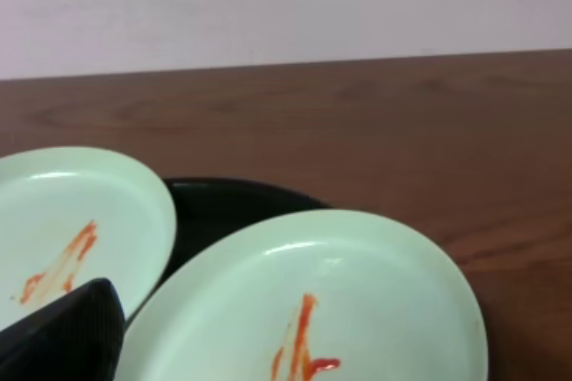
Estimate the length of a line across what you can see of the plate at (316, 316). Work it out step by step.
Real span ≈ 18.1 cm
Opposite edges: (143, 309), (479, 309)
Apparent span = 479 - 143 = 336 px
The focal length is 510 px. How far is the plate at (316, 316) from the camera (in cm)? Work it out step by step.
Distance from the camera = focal length × real span / apparent span = 510 × 18.1 / 336 = 27.5 cm
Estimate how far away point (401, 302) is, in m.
0.283
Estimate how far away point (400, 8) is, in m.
0.597
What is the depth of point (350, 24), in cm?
60.3
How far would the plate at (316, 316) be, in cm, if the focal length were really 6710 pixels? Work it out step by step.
Distance from the camera = focal length × real span / apparent span = 6710 × 18.1 / 336 = 361.5 cm
